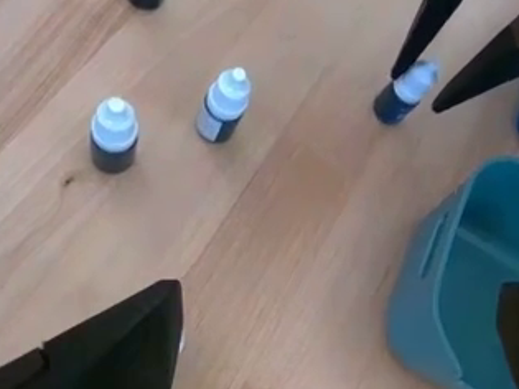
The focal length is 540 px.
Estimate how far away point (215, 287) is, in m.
0.24
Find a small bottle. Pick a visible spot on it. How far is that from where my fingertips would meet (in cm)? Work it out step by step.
Where the fingertips would meet: pixel (347, 305), depth ≈ 10.9 cm
Small bottle: pixel (226, 99), depth ≈ 22.8 cm
Forward = object depth − fingertip depth = 22.8 − 10.9 = 11.9 cm
Right of the fingertips ≈ -4.0 cm
Down from the fingertips ≈ -6.7 cm
Total distance = √(forward² + right² + down²) = √(11.9² + (-4.0)² + (-6.7)²) = 14.2 cm
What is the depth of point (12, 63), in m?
0.24
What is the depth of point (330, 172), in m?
0.28
